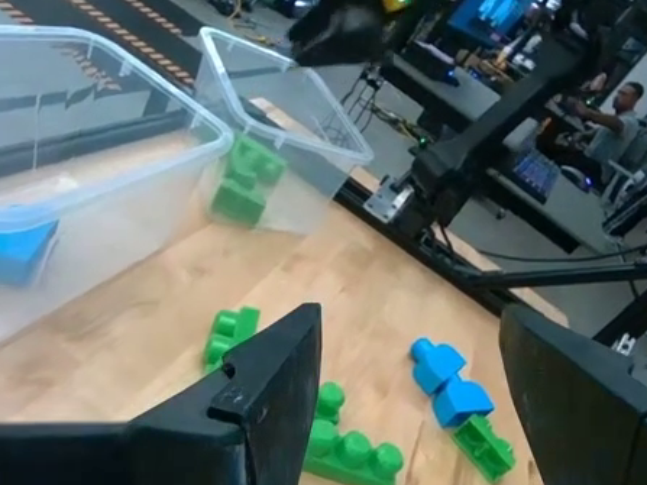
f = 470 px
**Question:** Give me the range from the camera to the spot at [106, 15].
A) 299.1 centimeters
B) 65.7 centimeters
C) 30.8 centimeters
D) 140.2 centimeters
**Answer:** A) 299.1 centimeters

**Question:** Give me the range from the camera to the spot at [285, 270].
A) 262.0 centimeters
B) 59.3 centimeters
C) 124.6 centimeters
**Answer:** B) 59.3 centimeters

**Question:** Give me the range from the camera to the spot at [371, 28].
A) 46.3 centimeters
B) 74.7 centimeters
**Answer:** A) 46.3 centimeters

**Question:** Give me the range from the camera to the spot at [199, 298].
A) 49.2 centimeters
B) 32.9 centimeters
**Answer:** A) 49.2 centimeters

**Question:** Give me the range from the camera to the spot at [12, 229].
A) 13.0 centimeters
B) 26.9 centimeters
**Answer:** B) 26.9 centimeters

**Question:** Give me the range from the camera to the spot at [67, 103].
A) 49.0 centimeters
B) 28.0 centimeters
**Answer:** A) 49.0 centimeters

